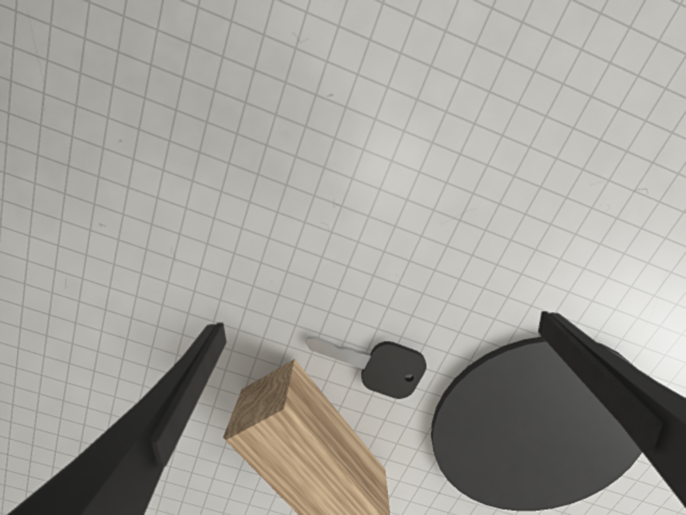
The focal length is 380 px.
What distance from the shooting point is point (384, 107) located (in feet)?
0.434

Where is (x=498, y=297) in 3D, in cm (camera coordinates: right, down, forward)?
(6.4, 1.6, 15.7)

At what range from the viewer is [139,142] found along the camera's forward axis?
0.450 feet

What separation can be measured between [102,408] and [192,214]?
107 mm

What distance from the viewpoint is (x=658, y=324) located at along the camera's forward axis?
16.0cm

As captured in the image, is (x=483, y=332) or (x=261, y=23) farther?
(x=483, y=332)

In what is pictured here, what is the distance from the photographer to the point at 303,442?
14.6cm

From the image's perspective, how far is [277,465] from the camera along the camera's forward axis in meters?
0.150

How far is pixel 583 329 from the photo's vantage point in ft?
0.530

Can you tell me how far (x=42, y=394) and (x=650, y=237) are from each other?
0.267 m

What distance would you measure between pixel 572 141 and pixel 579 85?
0.018 m

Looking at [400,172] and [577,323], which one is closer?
[400,172]

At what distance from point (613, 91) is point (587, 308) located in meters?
0.083

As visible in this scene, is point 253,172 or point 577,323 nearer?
point 253,172

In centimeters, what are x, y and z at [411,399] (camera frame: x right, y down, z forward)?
(3.1, 6.5, 17.5)

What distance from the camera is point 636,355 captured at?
166mm

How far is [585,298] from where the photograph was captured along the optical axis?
0.157 meters
